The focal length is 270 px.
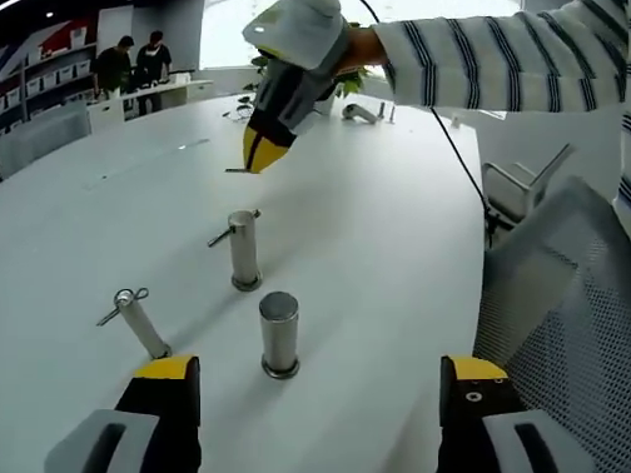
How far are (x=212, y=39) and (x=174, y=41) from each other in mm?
1066

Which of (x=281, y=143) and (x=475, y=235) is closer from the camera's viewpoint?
(x=281, y=143)

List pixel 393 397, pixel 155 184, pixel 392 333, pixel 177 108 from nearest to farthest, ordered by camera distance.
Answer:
pixel 393 397, pixel 392 333, pixel 155 184, pixel 177 108

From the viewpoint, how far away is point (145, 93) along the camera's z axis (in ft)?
7.478

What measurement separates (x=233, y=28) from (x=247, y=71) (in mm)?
775

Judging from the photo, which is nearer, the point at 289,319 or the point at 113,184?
the point at 289,319

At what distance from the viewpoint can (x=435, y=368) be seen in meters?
0.168

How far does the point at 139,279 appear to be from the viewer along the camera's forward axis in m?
0.205

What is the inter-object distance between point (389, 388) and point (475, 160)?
2.542 ft

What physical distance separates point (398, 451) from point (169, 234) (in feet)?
0.949

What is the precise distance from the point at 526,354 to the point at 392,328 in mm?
124

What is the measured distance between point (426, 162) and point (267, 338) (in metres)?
0.568

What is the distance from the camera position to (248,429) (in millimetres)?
124

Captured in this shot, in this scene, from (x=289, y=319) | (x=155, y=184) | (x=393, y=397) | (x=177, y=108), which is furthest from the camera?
(x=177, y=108)

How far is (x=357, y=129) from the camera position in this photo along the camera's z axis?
73.1 centimetres

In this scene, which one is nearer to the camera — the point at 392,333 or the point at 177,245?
the point at 392,333

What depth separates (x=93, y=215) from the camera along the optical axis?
27.4 centimetres

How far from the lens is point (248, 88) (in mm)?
768

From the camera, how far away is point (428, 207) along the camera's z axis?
375mm

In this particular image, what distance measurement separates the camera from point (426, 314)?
8.28 inches

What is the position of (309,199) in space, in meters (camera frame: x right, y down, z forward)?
(-0.007, -0.049, 0.350)

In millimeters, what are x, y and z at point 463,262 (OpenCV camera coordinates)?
(173, 29, 275)

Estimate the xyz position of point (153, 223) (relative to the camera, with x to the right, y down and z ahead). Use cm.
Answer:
(-19.2, -1.7, 27.4)
